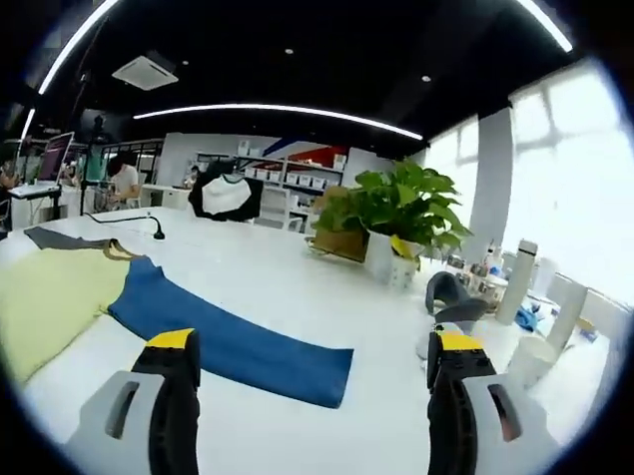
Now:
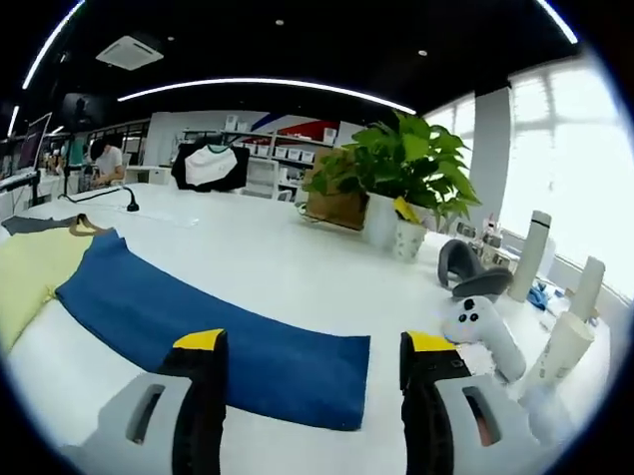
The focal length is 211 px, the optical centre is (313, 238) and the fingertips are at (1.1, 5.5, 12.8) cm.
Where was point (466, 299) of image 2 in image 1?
[437, 326]
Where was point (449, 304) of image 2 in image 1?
[428, 328]
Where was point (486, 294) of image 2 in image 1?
[462, 321]
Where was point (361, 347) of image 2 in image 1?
[346, 356]
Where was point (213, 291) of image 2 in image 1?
[241, 314]
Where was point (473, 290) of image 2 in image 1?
[450, 317]
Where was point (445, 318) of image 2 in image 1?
[420, 339]
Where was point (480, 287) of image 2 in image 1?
[457, 315]
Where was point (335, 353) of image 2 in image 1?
[327, 358]
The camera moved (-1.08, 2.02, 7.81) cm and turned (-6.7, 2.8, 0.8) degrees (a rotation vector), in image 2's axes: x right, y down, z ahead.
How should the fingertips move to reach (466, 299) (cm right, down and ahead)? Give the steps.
Match in image 1: (437, 326)
Lens distortion: too large to triangulate
Depth ≈ 19.4 cm
Right of the camera ≈ 18.1 cm
Down from the camera ≈ 7.2 cm
Offset = (right, down, depth) − fingertips = (18.1, 7.2, 19.4) − (1.1, 5.5, 12.8) = (17.0, 1.7, 6.6) cm
If I closed now, would that point be between the fingertips? no
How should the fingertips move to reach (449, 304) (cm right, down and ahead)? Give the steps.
Match in image 1: (428, 328)
Lens distortion: too large to triangulate
Depth ≈ 26.7 cm
Right of the camera ≈ 21.1 cm
Down from the camera ≈ 10.3 cm
Offset = (right, down, depth) − fingertips = (21.1, 10.3, 26.7) − (1.1, 5.5, 12.8) = (20.0, 4.8, 13.9) cm
If I closed now, would that point be between the fingertips? no
